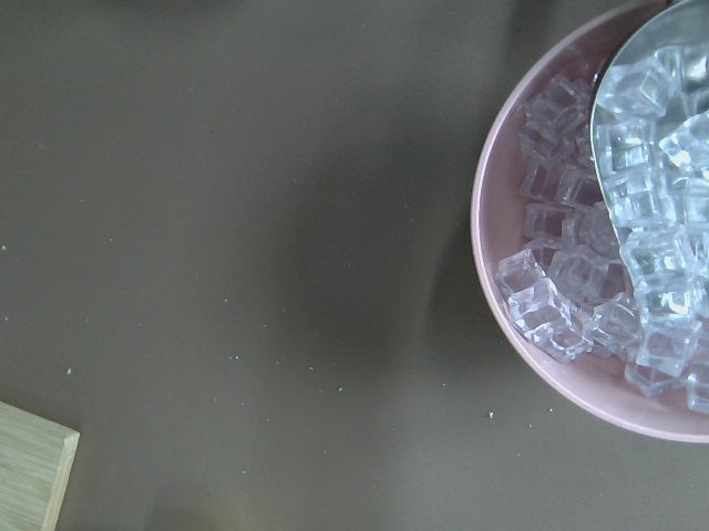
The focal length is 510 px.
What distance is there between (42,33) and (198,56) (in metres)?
0.118

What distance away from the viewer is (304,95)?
0.342m

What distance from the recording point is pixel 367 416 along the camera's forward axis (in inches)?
13.42

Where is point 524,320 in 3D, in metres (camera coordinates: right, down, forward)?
(0.086, 0.029, 0.262)

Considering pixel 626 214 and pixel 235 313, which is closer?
pixel 626 214

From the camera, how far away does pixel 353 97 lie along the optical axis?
0.338m

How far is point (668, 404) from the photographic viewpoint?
0.830 feet

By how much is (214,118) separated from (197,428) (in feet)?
0.700

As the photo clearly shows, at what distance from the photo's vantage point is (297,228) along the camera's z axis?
344 millimetres

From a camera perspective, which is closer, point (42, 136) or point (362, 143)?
point (362, 143)

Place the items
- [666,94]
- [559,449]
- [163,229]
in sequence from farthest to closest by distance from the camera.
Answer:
[163,229] → [559,449] → [666,94]

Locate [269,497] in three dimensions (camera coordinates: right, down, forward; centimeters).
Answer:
(-5.9, 16.0, 34.9)

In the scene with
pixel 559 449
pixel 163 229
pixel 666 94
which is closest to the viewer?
pixel 666 94

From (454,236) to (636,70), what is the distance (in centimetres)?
13.9

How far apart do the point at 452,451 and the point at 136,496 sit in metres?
0.223

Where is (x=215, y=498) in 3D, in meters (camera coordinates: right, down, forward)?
(-0.097, 0.162, 0.354)

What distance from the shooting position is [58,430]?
36.1cm

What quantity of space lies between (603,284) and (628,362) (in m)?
0.043

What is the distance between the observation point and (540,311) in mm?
258

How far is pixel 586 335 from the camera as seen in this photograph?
267 millimetres

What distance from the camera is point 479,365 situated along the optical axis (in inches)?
13.07

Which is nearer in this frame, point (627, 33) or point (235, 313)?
point (627, 33)

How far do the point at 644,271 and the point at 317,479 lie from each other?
0.240m
